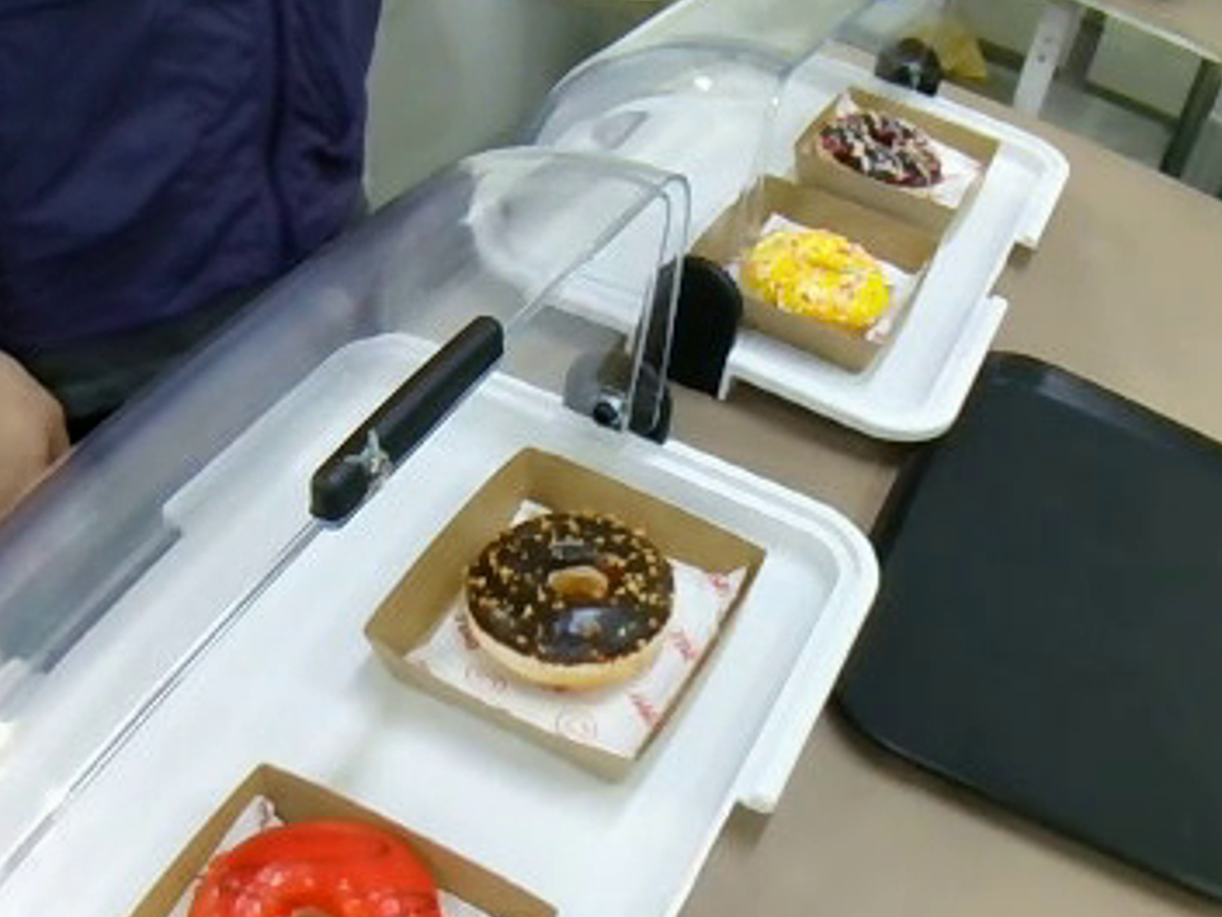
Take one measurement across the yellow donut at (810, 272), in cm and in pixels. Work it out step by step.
Physical span ≈ 8.9 cm
Edges: (752, 253), (890, 299)
Span in the image = sqrt((890 - 752)^2 + (299 - 253)^2) = 145 px
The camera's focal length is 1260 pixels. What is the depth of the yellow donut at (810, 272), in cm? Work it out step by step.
Distance = focal length * physical span / span in the image = 1260 * 8.9 / 145 = 77.3 cm
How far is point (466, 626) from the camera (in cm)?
55.1
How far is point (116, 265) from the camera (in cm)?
60.3
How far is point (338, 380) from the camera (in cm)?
40.7
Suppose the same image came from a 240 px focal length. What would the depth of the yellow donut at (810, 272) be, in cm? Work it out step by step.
Distance = focal length * physical span / span in the image = 240 * 8.9 / 145 = 14.7 cm
